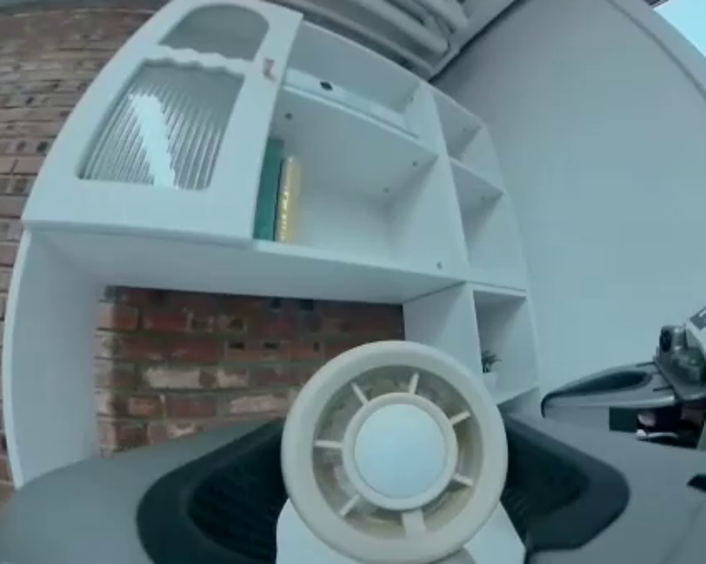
(1) The spot at pixel (477, 446) is how far from the camera?
Solution: About 58 millimetres
(2) the depth at the spot at pixel (568, 341)?
Solution: About 661 millimetres
(3) From where this photo was taken, how far away is the spot at pixel (440, 400)?
Solution: About 69 millimetres
(4) Give the range difference of the spot at pixel (593, 223) relative to the spot at pixel (327, 132).
Solution: About 96 millimetres
(5) how far away is the spot at pixel (533, 108) from the spot at pixel (593, 223)
Solution: About 612 millimetres
(6) Calculate the distance from the spot at pixel (440, 400) to the spot at pixel (327, 132).
Solution: About 598 millimetres
(7) Tell me how far it is between the spot at pixel (293, 295) and the spot at pixel (477, 446).
Solution: About 544 millimetres
